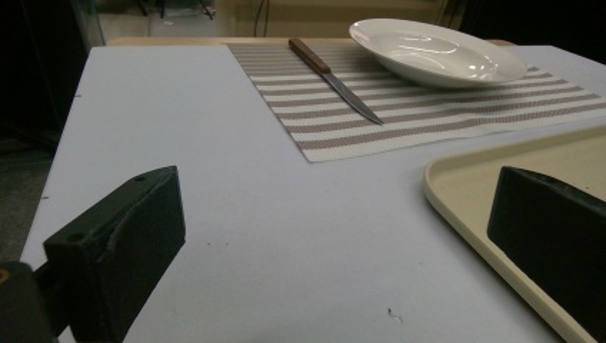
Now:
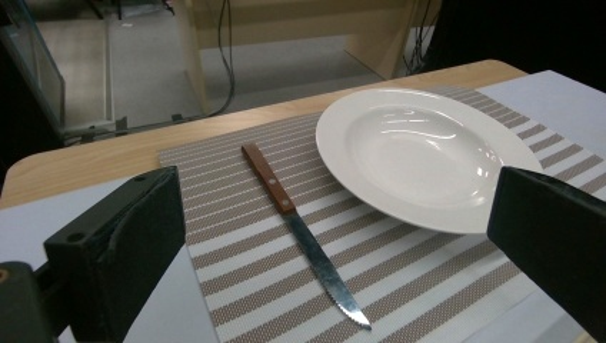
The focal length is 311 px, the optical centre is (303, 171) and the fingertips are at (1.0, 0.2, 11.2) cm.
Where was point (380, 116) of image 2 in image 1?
[399, 36]
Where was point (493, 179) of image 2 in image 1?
[486, 70]
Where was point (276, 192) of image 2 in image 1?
[316, 60]
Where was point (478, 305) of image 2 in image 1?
[464, 129]
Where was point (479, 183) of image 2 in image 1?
[476, 72]
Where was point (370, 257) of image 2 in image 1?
[385, 100]
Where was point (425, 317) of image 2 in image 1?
[422, 128]
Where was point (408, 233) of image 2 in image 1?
[415, 95]
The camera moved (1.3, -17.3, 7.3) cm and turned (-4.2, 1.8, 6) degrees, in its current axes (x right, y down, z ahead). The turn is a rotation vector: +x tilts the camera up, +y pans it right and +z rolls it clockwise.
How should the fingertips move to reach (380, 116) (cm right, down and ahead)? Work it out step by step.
In image 1: (399, 36)
Lens distortion: small
Without the rotation = (399, 36) rotated by (4.2, -1.8, -6) degrees = (376, 0)
Disparity in y = 0 - 116 = -116 px
Pixels from centre = 0 - 171 = -171 px
Depth = (focal length * move down - pixels from centre * move ahead) / disparity = (311 * (-17.3) - (-171) * 7.3) / (-116) = (-5380.3 - (-1248.3)) / (-116) = -4132 / (-116) = 35.6 cm
Right of the camera = (x - centre x) * depth / focal length = (380 - 303) * 35.6 / 311 = 8.8 cm
Down from the camera = (y - centre y) * depth / focal length = (116 - 171) * 35.6 / 311 = -6.3 cm
Offset = (right, down, depth) - fingertips = (8.8, -6.3, 35.6) - (1.0, 0.2, 11.2) = (7.8, -6.5, 24.4) cm
Between the fingers? no
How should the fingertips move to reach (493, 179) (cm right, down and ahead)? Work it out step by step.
In image 1: (486, 70)
Lens distortion: small
Without the rotation = (486, 70) rotated by (4.2, -1.8, -6) degrees = (465, 28)
Disparity in y = 28 - 179 = -151 px
Pixels from centre = 28 - 171 = -143 px
Depth = (focal length * move down - pixels from centre * move ahead) / disparity = (311 * (-17.3) - (-143) * 7.3) / (-151) = (-5380.3 - (-1043.9)) / (-151) = -4336.4 / (-151) = 28.7 cm
Right of the camera: about 17.7 cm
Down from the camera: about 0.7 cm
Offset = (right, down, depth) - fingertips = (17.7, 0.7, 28.7) - (1.0, 0.2, 11.2) = (16.7, 0.5, 17.5) cm
Between the fingers? no
